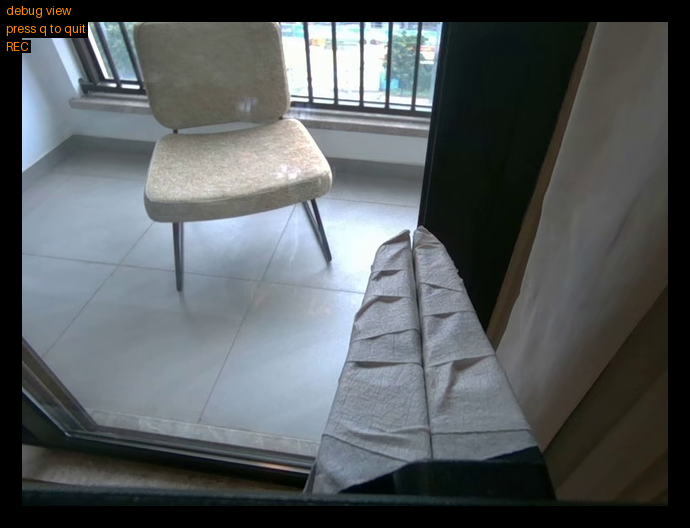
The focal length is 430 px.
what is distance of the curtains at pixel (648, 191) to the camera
The camera sees the curtains at pixel (648, 191) at a depth of 18.8 cm.
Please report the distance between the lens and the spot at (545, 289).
The camera is separated from the spot at (545, 289) by 31.2 cm.
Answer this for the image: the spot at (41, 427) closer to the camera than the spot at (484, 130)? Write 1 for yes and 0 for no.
0
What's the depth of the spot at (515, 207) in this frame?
The distance between the lens and the spot at (515, 207) is 47.3 cm.
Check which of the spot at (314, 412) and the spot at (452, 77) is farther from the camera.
Of the pair the spot at (314, 412) and the spot at (452, 77), the one farther out is the spot at (314, 412).
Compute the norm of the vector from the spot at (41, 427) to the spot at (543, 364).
The spot at (41, 427) and the spot at (543, 364) sit about 126.4 cm from each other.
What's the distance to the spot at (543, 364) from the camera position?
The distance from the camera to the spot at (543, 364) is 32.6 cm.
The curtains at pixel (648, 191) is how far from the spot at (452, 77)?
distance from the spot at (452, 77) to the curtains at pixel (648, 191) is roughly 26.3 cm
